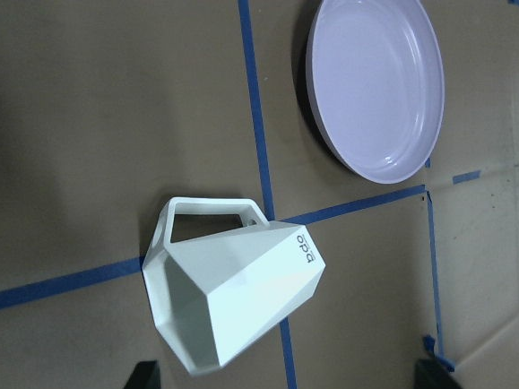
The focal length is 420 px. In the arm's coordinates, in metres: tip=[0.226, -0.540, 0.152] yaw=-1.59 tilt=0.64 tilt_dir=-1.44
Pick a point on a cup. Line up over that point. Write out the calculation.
Cup: at (236, 291)
Where the gripper would land: (156, 303)
Gap right in the picture ≈ 0.027 m
Gap up in the picture ≈ 0.013 m
Picture right, in the arm's axes = (cos(yaw), sin(yaw)) = (cos(-1.59), sin(-1.59)) = (-0.019, -1.000)
Picture up, in the arm's axes = (-sin(yaw), cos(yaw)) = (1.000, -0.019)
Move = gap right × picture right + gap up × picture up = 0.027 × (-0.019, -1.000) + 0.013 × (1.000, -0.019) = (0.012, -0.027) m
New position = tip + move = (0.226, -0.540) + (0.012, -0.027) = (0.238, -0.567) m
Distance to move = √(0.012² + (-0.027)²) = 0.030 m
Lined up already (within 0.02 m)? 0.030 ≥ 0.02, so no
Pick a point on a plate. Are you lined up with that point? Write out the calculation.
Plate: at (381, 84)
Where the gripper would land: (156, 303)
Gap right in the picture ≈ 0.247 m
Gap up in the picture ≈ 0.182 m
Picture right, in the arm's axes = (cos(yaw), sin(yaw)) = (cos(-1.59), sin(-1.59)) = (-0.019, -1.000)
Picture up, in the arm's axes = (-sin(yaw), cos(yaw)) = (1.000, -0.019)
Move = gap right × picture right + gap up × picture up = 0.247 × (-0.019, -1.000) + 0.182 × (1.000, -0.019) = (0.177, -0.250) m
New position = tip + move = (0.226, -0.540) + (0.177, -0.250) = (0.403, -0.790) m
Distance to move = √(0.177² + (-0.250)²) = 0.306 m
Lined up (within 0.02 m)? 0.306 ≥ 0.02, so no
